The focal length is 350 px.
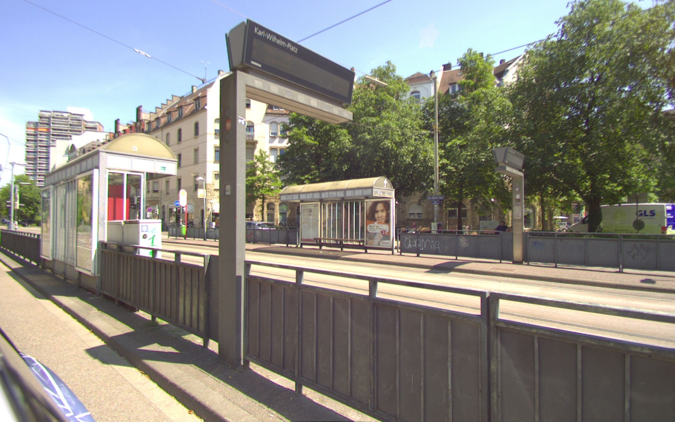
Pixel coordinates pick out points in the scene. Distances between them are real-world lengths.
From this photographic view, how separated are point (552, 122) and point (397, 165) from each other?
349 inches

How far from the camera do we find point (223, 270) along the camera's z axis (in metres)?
10.5

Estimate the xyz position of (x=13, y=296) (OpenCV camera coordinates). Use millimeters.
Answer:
(-6121, 1623, 6733)

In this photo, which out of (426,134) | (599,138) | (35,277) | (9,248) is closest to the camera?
(35,277)

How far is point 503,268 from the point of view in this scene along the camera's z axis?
31.2ft

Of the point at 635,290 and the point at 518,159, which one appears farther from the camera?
the point at 518,159

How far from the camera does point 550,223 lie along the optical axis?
136ft

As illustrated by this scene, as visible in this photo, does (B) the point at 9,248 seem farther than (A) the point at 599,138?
No

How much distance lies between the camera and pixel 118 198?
6.71 metres

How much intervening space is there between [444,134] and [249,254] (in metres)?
18.2

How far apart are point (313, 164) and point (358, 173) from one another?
3969mm

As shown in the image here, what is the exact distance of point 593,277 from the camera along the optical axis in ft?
26.3

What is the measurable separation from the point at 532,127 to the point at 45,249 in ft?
69.5

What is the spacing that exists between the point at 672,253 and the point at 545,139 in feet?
32.5

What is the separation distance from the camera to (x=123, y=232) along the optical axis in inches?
218

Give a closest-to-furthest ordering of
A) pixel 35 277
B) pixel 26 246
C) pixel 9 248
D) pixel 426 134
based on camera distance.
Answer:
pixel 35 277
pixel 26 246
pixel 9 248
pixel 426 134

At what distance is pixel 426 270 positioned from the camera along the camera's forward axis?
10.3m

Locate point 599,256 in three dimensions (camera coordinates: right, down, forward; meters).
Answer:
(7.01, 1.18, 9.21)

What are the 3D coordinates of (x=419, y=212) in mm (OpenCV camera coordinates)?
(10720, 320, 43252)

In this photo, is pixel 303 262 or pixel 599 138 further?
pixel 599 138

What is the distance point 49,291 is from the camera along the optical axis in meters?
6.85

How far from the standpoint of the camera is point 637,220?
19646mm

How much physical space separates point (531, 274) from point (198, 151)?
43933mm
